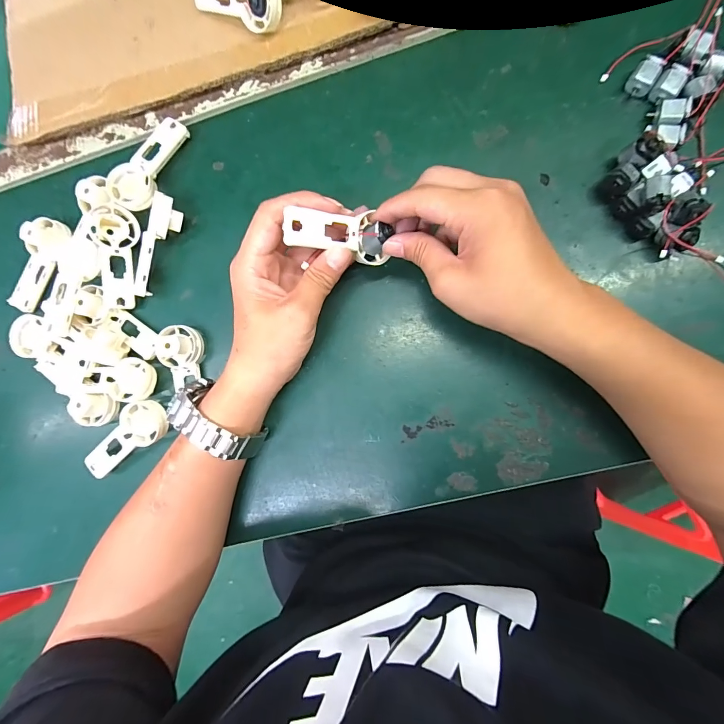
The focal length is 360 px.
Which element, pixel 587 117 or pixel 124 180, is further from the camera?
pixel 124 180

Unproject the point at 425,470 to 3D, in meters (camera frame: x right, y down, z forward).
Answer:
(0.056, 0.095, 0.311)

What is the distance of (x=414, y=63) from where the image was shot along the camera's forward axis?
32.3 cm

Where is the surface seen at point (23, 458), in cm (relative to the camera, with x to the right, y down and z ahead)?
(-34.0, 9.7, 35.9)

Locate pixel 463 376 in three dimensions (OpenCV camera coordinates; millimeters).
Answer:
(87, 13, 308)

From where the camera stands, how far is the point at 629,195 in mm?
280

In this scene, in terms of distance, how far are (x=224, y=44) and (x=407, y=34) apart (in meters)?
0.170

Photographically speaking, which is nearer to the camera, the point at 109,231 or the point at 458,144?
the point at 458,144

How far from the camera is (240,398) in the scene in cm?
26.5

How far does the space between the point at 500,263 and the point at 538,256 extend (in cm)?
2.3

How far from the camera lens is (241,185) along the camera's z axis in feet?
1.107

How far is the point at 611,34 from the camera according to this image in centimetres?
29.5

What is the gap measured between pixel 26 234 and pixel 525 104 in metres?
0.464

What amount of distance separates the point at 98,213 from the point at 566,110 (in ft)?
1.375

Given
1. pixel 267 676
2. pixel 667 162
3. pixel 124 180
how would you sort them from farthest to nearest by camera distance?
pixel 124 180 → pixel 667 162 → pixel 267 676

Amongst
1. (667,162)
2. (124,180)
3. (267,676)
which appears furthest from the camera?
(124,180)

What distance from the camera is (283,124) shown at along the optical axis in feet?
1.092

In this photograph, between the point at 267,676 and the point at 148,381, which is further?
the point at 148,381

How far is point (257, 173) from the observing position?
0.334 meters

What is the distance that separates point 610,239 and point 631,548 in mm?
930

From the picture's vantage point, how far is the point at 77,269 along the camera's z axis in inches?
12.87

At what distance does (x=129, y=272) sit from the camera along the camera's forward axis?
1.100 feet

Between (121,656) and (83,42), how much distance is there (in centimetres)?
54.6
